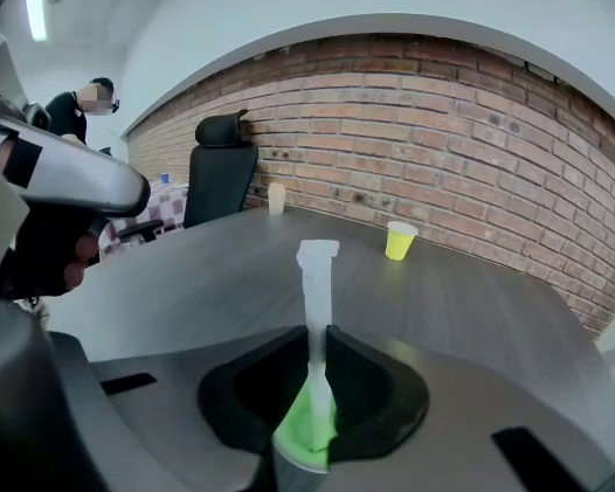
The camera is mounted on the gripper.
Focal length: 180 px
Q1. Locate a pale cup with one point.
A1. x=278, y=198

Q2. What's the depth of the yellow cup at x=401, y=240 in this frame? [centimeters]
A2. 35 cm from the camera.

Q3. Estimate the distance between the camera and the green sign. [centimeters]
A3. I don't see a green sign.

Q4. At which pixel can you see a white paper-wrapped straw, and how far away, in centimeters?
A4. x=318, y=278, 10 cm

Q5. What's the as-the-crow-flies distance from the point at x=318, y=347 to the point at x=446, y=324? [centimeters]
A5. They're about 24 cm apart.

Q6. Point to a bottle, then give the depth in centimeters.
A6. This photo doesn't show any bottle.

